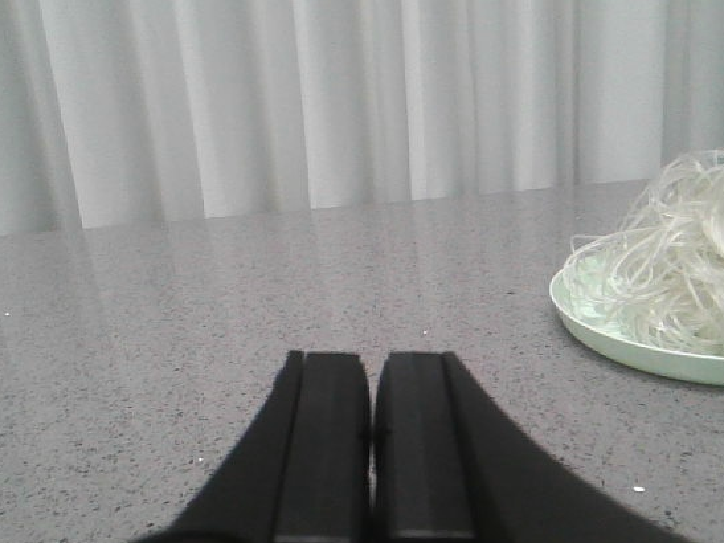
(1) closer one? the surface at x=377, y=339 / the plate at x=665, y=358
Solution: the plate at x=665, y=358
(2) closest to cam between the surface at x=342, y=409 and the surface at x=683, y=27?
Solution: the surface at x=342, y=409
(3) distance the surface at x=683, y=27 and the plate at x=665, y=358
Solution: 58 centimetres
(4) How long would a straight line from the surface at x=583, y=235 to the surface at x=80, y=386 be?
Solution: 43 centimetres
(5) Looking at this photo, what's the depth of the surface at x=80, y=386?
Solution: 40 centimetres
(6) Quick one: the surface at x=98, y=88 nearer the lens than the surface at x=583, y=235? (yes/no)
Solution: no
